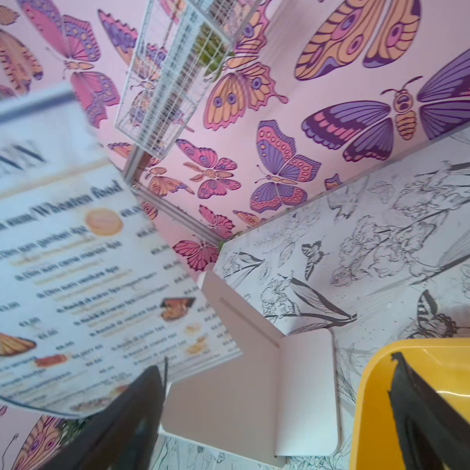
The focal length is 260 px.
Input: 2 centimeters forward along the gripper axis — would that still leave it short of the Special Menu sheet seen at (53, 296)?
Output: Yep
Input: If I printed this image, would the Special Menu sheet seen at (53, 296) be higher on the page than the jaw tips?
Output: Yep
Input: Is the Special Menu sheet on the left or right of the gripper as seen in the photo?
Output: left
